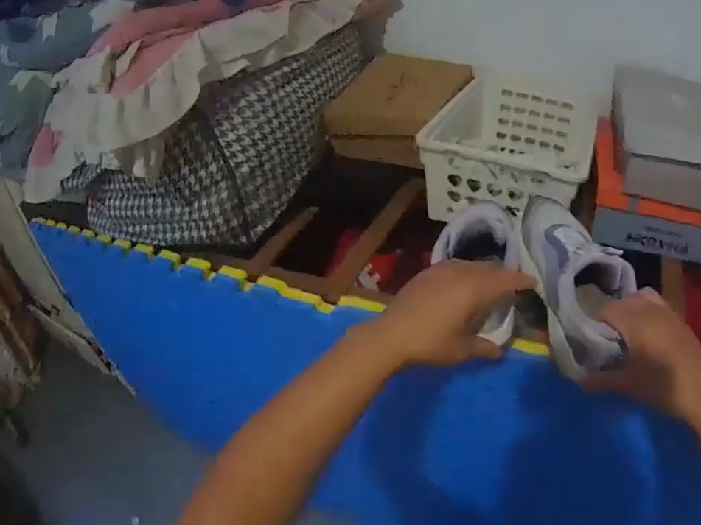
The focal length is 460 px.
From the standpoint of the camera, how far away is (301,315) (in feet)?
1.925

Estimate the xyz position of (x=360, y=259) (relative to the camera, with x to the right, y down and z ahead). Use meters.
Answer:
(0.017, -0.005, 0.748)

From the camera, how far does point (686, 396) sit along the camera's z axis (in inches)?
9.29

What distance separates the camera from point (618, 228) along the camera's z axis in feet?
2.107

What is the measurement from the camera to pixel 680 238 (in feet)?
1.955

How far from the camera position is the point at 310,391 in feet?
1.002

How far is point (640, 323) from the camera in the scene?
28.0 centimetres

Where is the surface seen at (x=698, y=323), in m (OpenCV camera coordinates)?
(0.684, 0.102, 0.707)

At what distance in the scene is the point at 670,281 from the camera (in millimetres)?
601

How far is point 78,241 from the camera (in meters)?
0.883

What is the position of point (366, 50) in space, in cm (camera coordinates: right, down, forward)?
(1.2, -47.7, 94.8)

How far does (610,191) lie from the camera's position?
0.625 metres

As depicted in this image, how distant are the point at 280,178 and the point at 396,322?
1.638 ft

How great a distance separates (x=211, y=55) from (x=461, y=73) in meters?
0.501

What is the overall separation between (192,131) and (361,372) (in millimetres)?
499
